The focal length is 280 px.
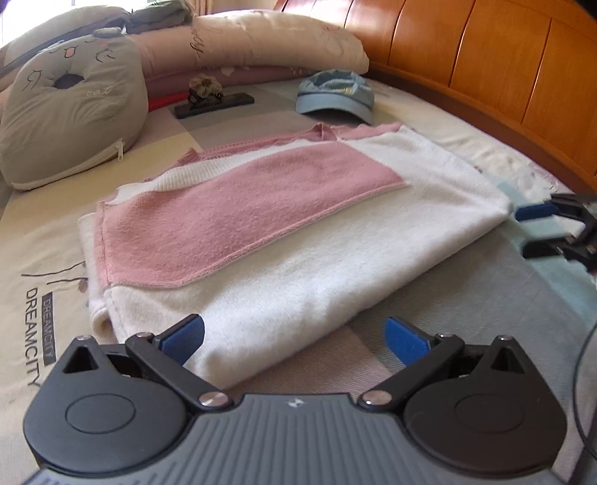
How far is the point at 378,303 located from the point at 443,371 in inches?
4.95

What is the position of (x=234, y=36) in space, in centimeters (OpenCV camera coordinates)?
(-14.8, -51.8, 50.8)

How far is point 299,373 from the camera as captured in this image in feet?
0.521

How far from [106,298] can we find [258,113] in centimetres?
41.9

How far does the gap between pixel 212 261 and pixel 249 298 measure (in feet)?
0.137

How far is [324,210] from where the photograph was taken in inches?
9.31

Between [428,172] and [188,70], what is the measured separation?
1.837ft

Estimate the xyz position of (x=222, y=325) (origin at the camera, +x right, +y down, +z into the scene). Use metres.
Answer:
(-0.045, 0.045, 0.164)

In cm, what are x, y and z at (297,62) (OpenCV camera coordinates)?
(0.4, -52.2, 64.0)

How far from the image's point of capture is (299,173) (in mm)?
278

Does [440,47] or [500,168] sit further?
[440,47]

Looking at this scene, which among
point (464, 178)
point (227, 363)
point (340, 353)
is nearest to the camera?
point (227, 363)

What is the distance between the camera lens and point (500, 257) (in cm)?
24.2

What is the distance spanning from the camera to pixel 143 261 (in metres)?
0.187

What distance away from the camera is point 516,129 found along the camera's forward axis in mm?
511

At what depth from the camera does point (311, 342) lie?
0.167 meters

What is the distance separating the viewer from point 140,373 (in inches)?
3.22

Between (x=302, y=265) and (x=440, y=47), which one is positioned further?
(x=440, y=47)

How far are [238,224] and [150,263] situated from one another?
76 millimetres

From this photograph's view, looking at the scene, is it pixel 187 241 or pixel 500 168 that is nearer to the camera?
pixel 187 241

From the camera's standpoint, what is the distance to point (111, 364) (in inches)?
2.68

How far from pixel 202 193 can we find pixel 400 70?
34.00 inches

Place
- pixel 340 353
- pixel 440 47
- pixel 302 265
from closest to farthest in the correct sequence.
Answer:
1. pixel 340 353
2. pixel 302 265
3. pixel 440 47
